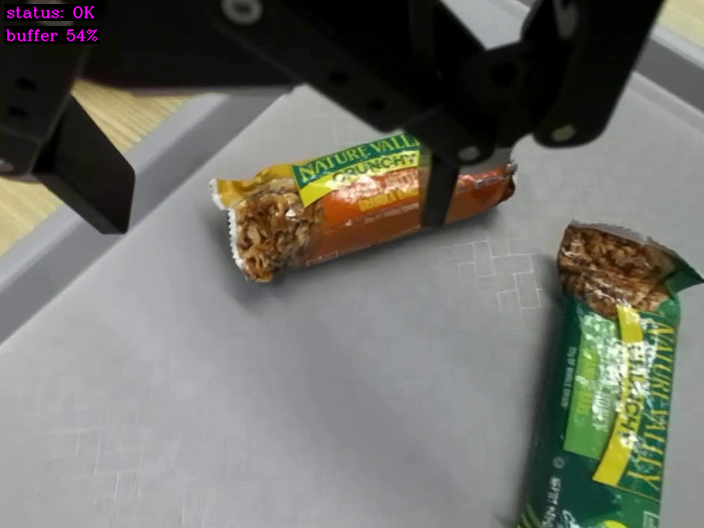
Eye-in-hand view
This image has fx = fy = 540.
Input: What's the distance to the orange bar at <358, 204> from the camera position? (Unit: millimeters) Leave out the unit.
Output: 213
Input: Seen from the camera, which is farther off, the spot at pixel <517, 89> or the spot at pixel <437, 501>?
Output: spot at pixel <437, 501>
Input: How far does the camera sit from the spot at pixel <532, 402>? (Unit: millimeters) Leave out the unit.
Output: 212
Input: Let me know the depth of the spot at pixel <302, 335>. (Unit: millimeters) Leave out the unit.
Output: 223
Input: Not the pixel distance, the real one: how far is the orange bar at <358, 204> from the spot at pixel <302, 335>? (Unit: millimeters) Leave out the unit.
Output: 59
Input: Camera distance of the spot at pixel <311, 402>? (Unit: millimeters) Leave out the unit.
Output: 213
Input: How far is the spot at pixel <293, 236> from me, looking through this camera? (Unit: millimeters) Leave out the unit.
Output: 212
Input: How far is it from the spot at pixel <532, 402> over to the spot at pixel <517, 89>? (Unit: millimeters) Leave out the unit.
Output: 141
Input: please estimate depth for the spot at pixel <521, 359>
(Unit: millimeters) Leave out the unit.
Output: 218
